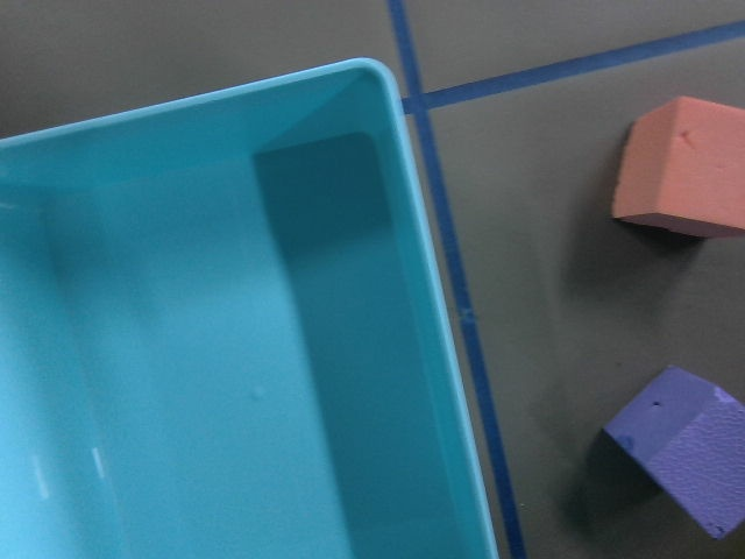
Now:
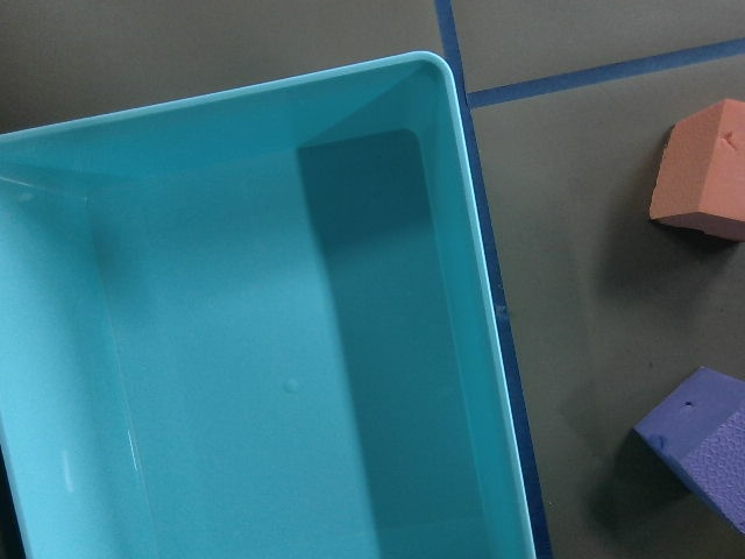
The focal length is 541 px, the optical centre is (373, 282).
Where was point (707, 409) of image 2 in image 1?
[673, 408]
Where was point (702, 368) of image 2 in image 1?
[670, 366]
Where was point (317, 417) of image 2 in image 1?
[283, 425]
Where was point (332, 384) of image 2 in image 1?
[297, 392]
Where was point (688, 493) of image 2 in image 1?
[660, 492]
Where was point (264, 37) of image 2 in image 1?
[220, 43]
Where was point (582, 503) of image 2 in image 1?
[553, 505]
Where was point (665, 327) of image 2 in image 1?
[632, 326]
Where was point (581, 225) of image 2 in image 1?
[544, 225]
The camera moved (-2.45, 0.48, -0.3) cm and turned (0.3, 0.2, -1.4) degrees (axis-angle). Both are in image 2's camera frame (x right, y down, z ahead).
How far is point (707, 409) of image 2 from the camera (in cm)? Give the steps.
In image 1: (673, 408)
Lens distortion: small
Without the rotation = (673, 408) rotated by (-0.3, -0.2, 1.4) degrees = (668, 418)
Shift in x = 668 - 707 = -39 px
Pixels from centre = 668 - 373 = 295 px
Depth = (focal length * move right - pixels from centre * move ahead) / shift = (541 * (-2.45) - 295 * (-0.3)) / (-39) = (-1325.45 - (-88.5)) / (-39) = -1236.95 / (-39) = 31.7 cm
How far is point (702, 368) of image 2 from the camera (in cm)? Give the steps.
In image 1: (670, 366)
Lens distortion: small
Without the rotation = (670, 366) rotated by (-0.3, -0.2, 1.4) degrees = (666, 376)
Shift in x = 666 - 702 = -36 px
Pixels from centre = 666 - 373 = 293 px
Depth = (focal length * move right - pixels from centre * move ahead) / shift = (541 * (-2.45) - 293 * (-0.3)) / (-36) = (-1325.45 - (-87.9)) / (-36) = -1237.55 / (-36) = 34.4 cm
